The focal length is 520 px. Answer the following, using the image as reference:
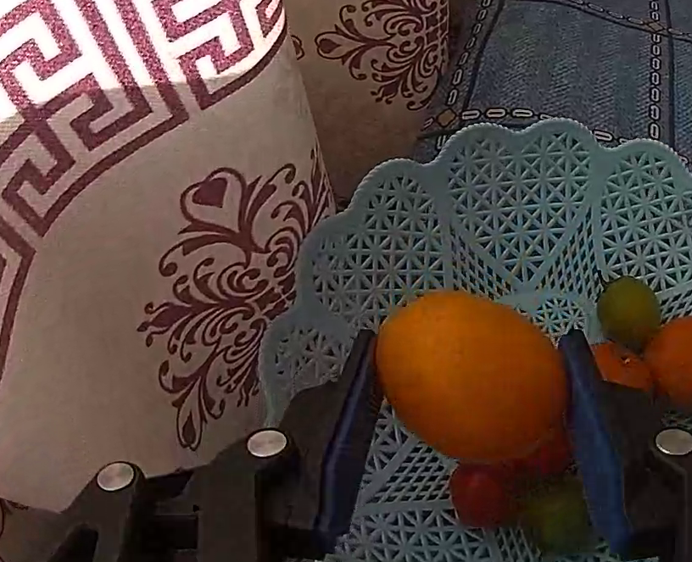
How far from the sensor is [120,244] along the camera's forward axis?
13.6cm

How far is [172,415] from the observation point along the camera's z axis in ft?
0.575

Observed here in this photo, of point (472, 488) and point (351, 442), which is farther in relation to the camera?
point (472, 488)

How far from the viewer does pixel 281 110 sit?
0.146 meters

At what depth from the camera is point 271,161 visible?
156 millimetres

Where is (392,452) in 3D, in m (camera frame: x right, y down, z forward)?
(0.016, 0.068, 0.199)

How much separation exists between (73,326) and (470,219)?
166mm

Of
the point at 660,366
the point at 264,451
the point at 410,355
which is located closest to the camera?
the point at 264,451

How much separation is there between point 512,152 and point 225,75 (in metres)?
0.137

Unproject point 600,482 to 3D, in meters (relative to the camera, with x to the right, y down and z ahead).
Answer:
(0.040, 0.035, 0.075)

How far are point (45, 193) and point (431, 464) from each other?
0.549 feet

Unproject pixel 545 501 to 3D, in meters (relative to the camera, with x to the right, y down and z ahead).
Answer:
(0.068, 0.083, 0.170)

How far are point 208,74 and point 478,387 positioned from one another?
95 mm

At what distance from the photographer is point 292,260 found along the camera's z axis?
0.195 metres

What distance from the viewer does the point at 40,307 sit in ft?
0.371

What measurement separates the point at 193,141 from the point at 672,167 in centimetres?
19.0

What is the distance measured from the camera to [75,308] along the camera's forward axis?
0.416 ft

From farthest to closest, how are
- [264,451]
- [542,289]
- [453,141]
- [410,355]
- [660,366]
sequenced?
1. [542,289]
2. [453,141]
3. [660,366]
4. [410,355]
5. [264,451]

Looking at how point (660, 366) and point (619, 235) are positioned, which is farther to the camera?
point (619, 235)

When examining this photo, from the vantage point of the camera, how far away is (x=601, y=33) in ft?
0.968

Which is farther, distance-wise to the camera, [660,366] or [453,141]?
[453,141]

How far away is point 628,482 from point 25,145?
0.134 m

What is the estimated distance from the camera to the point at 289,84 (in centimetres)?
14.5
